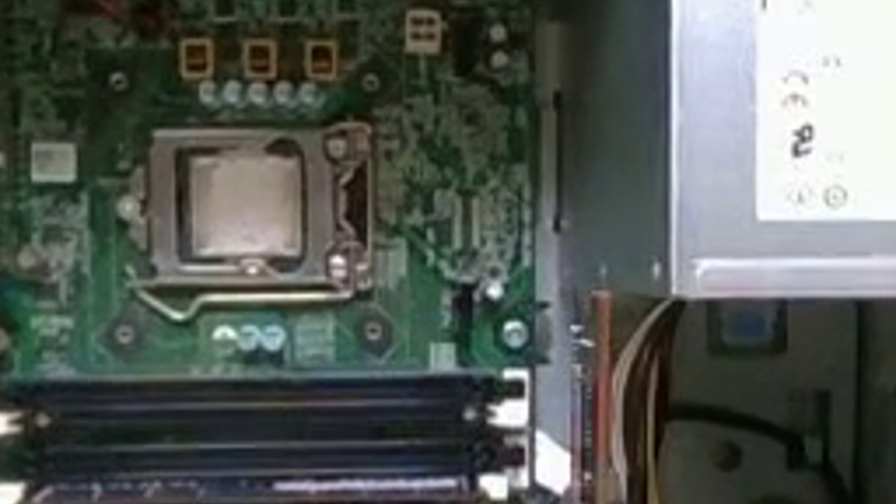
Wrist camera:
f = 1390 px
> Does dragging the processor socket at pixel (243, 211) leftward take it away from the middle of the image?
Yes.
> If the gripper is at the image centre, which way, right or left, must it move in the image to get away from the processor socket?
Right.
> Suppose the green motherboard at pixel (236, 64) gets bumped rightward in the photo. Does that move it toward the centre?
Yes.
